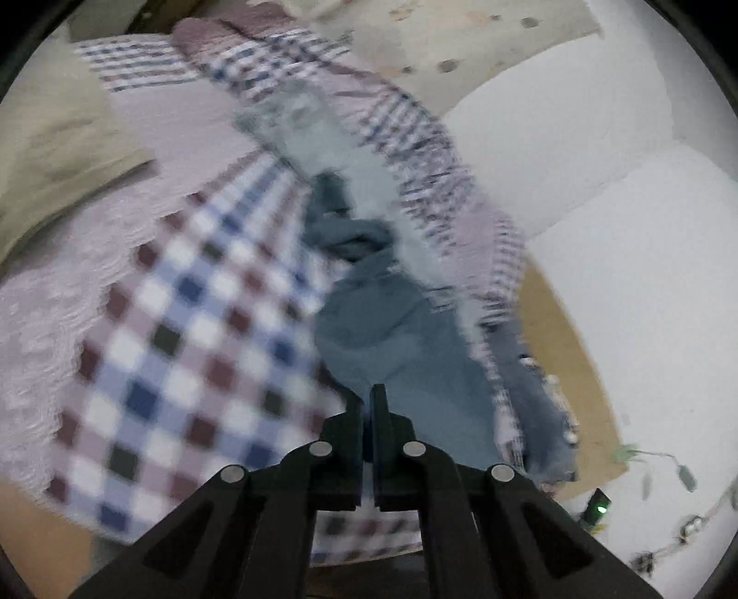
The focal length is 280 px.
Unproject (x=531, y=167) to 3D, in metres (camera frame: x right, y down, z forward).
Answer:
(0.954, -0.869, 1.246)

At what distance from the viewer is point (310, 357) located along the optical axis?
0.28m

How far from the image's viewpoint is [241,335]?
225 millimetres

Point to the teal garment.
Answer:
(397, 332)

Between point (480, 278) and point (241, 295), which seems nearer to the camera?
point (241, 295)

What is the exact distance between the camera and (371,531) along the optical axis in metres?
0.26

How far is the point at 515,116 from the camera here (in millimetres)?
1026

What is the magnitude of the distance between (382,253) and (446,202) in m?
0.70

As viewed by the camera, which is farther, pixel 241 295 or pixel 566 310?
pixel 566 310

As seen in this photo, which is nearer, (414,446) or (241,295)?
(414,446)

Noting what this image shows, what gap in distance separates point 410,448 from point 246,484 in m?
0.05

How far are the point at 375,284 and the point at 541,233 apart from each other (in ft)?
5.64

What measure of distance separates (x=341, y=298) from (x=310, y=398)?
14.4 centimetres

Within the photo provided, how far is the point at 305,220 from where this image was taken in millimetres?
415

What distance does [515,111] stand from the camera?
3.293ft

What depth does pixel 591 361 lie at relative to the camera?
100.1 cm

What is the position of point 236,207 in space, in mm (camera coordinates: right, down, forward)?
(-149, -132, 290)

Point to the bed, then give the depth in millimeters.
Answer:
[185, 323], 186 millimeters

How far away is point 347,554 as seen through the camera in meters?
0.23
